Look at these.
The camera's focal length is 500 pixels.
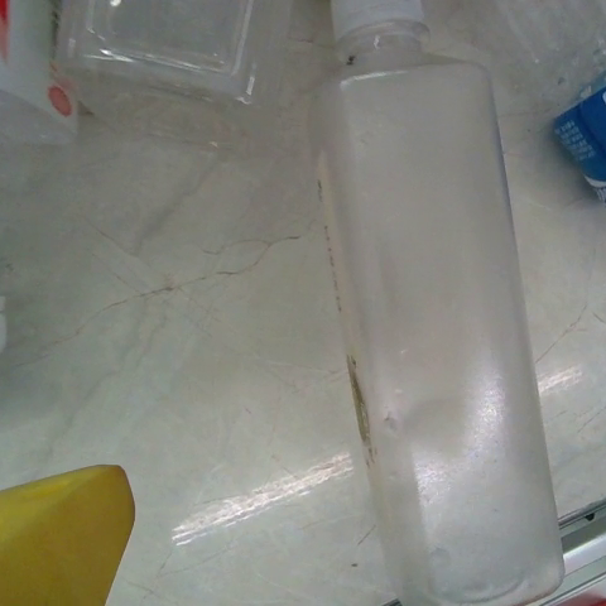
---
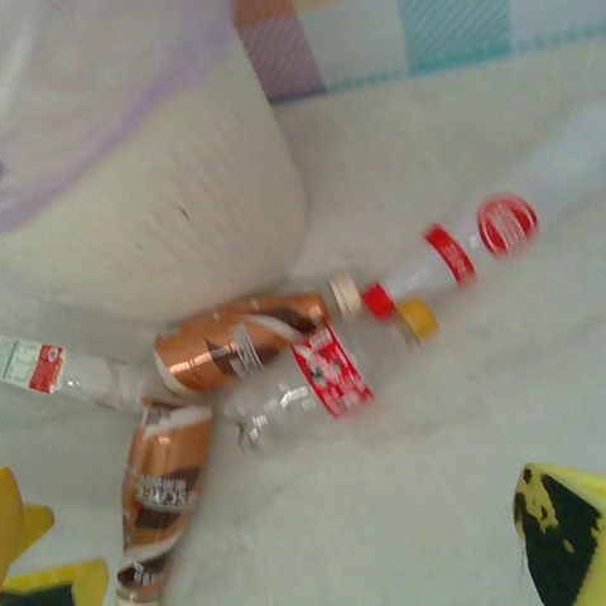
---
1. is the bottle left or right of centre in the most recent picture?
right
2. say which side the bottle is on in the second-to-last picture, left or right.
right
